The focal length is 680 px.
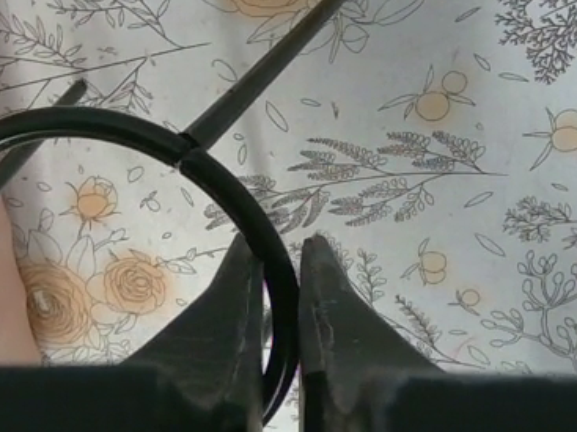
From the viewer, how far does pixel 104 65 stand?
248 millimetres

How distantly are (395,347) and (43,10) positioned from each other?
20.9 cm

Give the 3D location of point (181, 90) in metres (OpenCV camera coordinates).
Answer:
(-0.039, -0.046, 0.247)

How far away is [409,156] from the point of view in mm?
244

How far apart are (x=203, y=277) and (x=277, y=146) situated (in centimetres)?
6.4

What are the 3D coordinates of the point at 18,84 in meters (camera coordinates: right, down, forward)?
(-0.103, -0.051, 0.256)

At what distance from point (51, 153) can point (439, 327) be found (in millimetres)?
166

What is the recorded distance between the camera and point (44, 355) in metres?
0.30

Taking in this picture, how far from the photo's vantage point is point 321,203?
256 millimetres

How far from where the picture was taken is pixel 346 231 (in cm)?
25.9

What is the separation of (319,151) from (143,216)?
7.5cm

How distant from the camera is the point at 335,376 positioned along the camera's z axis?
0.07 meters

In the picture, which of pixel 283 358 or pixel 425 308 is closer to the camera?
pixel 283 358

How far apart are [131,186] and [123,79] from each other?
4.2 cm

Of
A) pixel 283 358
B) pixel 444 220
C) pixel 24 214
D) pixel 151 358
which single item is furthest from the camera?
pixel 24 214

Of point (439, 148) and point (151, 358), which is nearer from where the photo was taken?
point (151, 358)

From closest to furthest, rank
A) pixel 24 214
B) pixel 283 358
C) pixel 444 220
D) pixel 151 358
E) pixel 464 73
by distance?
pixel 151 358 < pixel 283 358 < pixel 464 73 < pixel 444 220 < pixel 24 214

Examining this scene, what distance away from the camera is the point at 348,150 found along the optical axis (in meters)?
0.25

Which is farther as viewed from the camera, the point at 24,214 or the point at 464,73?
the point at 24,214

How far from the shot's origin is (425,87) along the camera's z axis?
0.768 ft

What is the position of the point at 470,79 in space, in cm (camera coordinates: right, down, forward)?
(6.3, -4.7, 23.1)

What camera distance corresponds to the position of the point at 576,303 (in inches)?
10.12
